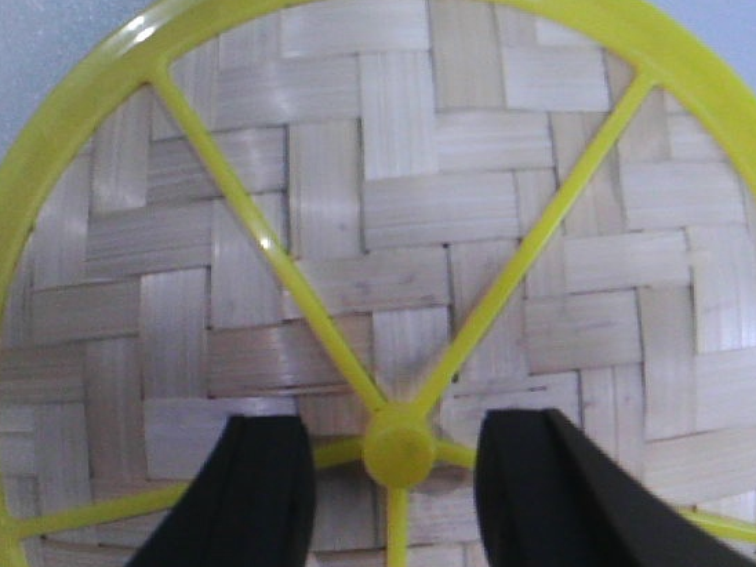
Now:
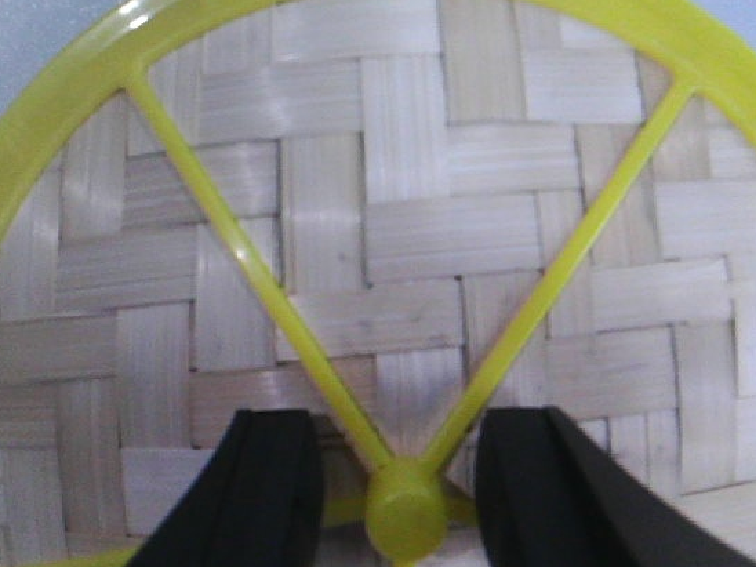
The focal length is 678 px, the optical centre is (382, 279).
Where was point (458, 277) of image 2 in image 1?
[446, 245]
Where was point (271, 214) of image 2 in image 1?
[279, 190]
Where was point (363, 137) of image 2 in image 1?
[361, 122]
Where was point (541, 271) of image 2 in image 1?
[519, 239]
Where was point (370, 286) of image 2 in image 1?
[367, 252]
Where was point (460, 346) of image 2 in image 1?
[447, 306]
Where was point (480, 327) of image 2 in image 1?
[465, 289]
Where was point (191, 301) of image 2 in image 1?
[208, 266]
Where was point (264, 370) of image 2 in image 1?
[272, 327]
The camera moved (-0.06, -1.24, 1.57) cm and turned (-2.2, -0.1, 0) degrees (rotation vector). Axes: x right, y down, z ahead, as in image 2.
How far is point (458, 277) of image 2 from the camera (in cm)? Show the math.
In image 1: (446, 245)
Lens distortion: small
Corrected for the turn = (446, 245) rotated by (2.2, 0.1, 0) degrees = (447, 219)
Shift in y = 219 - 277 = -58 px
Pixels from centre = 219 - 279 = -60 px
Depth = (focal length × move down - pixels from centre × move ahead) / shift = (678 × (-1.24) - (-60) × 1.57) / (-58) = (-840.72 - (-94.2)) / (-58) = -746.52 / (-58) = 12.9 cm
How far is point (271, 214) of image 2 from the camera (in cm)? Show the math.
In image 1: (279, 190)
Lens distortion: small
Corrected for the turn = (279, 190) rotated by (2.2, 0.1, 0) degrees = (280, 163)
Shift in y = 163 - 214 = -51 px
Pixels from centre = 163 - 279 = -116 px
Depth = (focal length × move down - pixels from centre × move ahead) / shift = (678 × (-1.24) - (-116) × 1.57) / (-51) = (-840.72 - (-182.12)) / (-51) = -658.6 / (-51) = 12.9 cm
